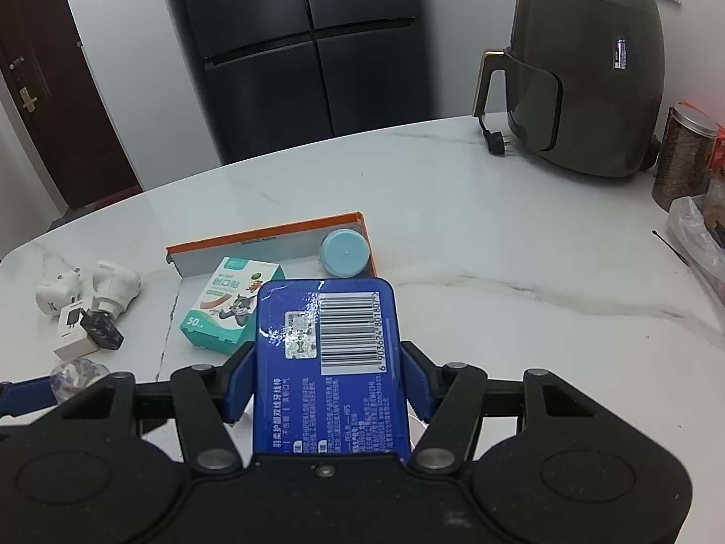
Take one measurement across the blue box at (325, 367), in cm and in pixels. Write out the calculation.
True size ~ 4.9 cm
Edges: (256, 366), (400, 369)
Apparent size = sqrt((400 - 256)**2 + (369 - 366)**2) = 144 px
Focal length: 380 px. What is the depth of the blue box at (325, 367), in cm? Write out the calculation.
Distance from the camera = focal length * true size / apparent size = 380 * 4.9 / 144 = 12.9 cm
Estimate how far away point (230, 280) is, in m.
0.380
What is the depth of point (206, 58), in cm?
115.0
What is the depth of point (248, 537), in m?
0.040
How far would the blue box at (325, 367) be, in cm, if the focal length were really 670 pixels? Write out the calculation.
Distance from the camera = focal length * true size / apparent size = 670 * 4.9 / 144 = 22.8 cm
